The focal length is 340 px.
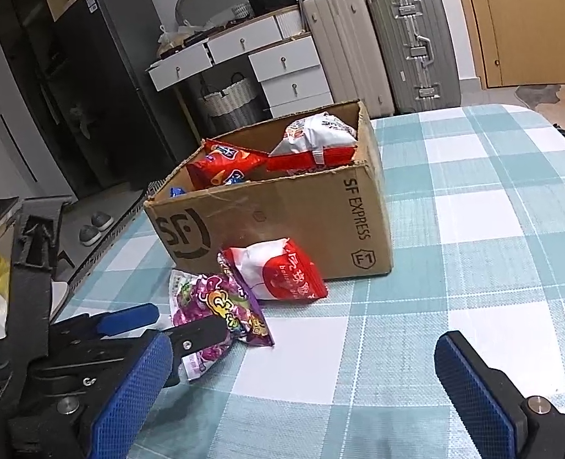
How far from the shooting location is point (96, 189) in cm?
288.7

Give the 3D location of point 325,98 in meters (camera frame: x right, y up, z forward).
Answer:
(0.256, 0.810, 1.960)

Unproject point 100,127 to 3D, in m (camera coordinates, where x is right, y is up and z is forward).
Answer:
(-1.457, 0.817, 2.321)

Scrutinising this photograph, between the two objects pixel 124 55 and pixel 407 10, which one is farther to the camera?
pixel 124 55

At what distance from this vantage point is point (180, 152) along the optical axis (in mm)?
2380

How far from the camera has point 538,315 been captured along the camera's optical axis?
0.195m

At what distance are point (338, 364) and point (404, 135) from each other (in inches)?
16.45

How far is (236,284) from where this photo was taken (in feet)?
0.952

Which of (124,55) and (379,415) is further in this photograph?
(124,55)

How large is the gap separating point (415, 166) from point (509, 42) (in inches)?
85.05

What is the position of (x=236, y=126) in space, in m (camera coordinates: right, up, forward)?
(-0.316, 0.691, 2.192)

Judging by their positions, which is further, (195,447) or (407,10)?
(407,10)

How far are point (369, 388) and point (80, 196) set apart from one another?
11.697 ft

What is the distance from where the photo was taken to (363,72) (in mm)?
1782

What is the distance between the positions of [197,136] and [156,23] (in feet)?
3.138

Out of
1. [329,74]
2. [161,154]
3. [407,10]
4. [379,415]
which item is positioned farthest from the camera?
[161,154]

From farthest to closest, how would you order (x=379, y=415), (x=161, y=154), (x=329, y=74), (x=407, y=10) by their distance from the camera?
(x=161, y=154), (x=329, y=74), (x=407, y=10), (x=379, y=415)

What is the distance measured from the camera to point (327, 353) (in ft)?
0.821

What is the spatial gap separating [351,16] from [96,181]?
2564mm

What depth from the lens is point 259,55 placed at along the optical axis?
1884 mm

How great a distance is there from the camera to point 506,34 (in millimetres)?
1615

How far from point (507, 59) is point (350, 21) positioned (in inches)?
45.65

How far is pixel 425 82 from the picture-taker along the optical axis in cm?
165.7
